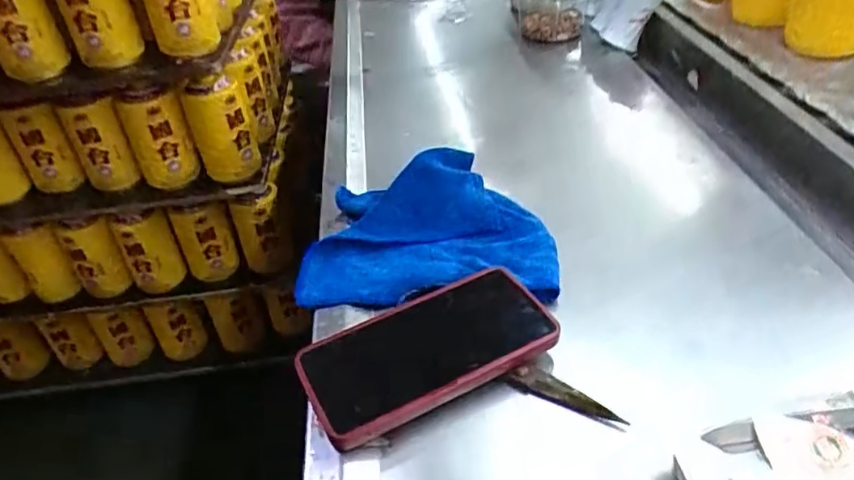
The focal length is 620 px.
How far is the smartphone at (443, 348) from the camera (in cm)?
42.2
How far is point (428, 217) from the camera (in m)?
0.513
